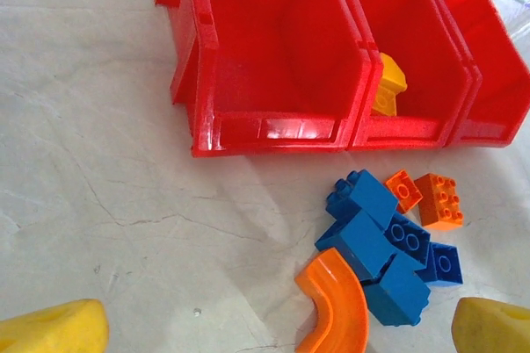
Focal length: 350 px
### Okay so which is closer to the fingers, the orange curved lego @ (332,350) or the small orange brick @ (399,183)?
orange curved lego

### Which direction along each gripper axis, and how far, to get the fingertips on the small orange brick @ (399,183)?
right 11.1 cm, down 6.2 cm, forward 21.4 cm

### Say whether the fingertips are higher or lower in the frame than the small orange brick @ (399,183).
lower

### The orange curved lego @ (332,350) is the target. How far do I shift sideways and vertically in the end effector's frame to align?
right 3.5 cm, down 11.6 cm

